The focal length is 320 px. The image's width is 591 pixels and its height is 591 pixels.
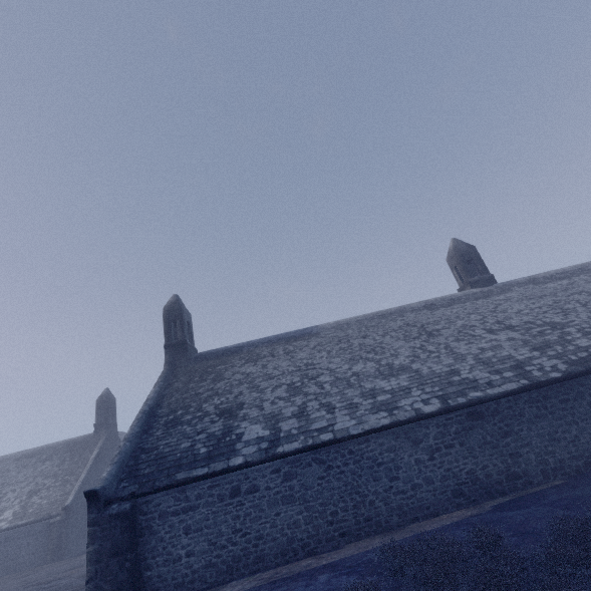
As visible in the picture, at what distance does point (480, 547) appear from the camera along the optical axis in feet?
21.7

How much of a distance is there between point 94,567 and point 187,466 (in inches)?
130

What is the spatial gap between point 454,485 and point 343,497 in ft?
11.6

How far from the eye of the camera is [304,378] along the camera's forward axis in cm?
1410

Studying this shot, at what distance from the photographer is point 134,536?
31.3ft

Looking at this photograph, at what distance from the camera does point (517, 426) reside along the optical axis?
10.7 meters

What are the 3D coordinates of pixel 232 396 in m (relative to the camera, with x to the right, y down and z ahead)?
(-2.72, 4.46, 13.85)

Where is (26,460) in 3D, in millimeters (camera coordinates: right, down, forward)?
(-24936, 15444, 29975)

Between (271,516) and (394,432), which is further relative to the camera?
(394,432)

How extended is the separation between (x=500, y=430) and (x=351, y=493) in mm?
5438

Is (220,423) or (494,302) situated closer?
(220,423)

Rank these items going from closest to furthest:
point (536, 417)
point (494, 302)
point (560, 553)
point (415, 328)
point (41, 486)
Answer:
1. point (560, 553)
2. point (536, 417)
3. point (415, 328)
4. point (494, 302)
5. point (41, 486)

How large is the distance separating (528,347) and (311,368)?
9.17 m

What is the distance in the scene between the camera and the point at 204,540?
375 inches

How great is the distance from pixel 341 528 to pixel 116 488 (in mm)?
7208

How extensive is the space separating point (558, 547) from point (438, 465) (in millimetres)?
5222

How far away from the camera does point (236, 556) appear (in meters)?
9.34

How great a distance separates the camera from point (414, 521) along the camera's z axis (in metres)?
9.59

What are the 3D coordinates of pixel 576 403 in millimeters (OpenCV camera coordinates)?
(9798, 3835, 10938)

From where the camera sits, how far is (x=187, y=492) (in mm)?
10084

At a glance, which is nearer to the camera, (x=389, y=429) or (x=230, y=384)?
(x=389, y=429)

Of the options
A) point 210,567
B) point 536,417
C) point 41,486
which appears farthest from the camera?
point 41,486

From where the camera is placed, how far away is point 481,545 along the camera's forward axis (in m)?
6.60
